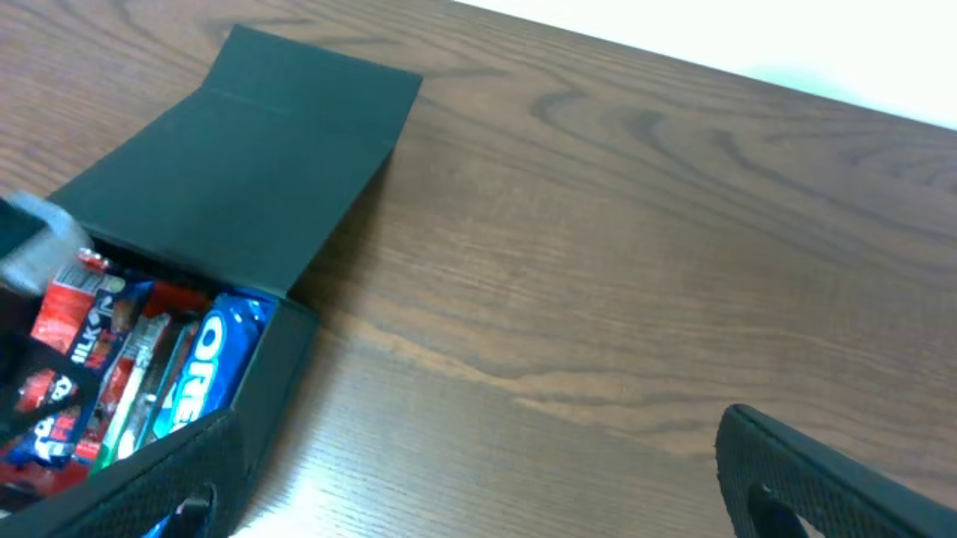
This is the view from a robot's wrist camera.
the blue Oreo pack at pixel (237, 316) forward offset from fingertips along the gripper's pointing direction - 0.211 m
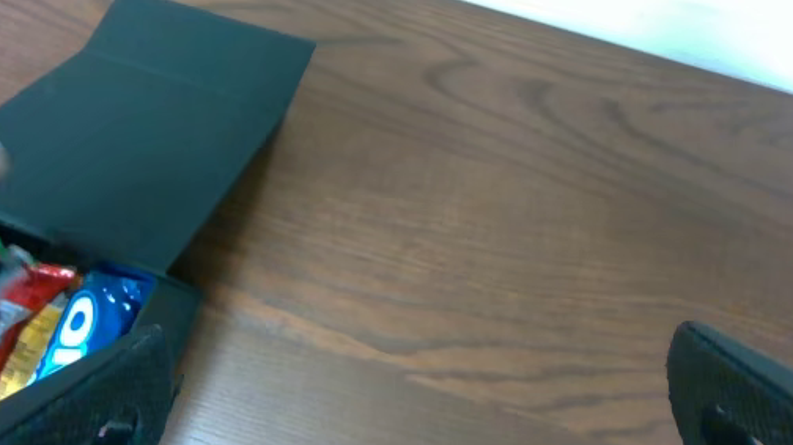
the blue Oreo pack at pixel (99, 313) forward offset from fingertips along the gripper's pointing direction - 0.179 m
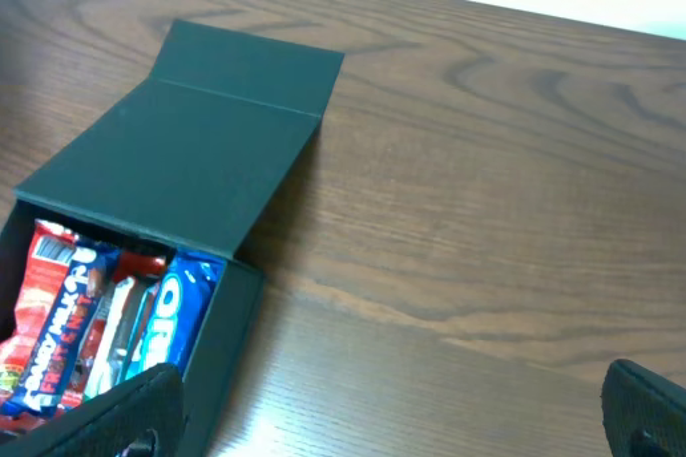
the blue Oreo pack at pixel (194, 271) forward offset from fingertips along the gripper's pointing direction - 0.217 m
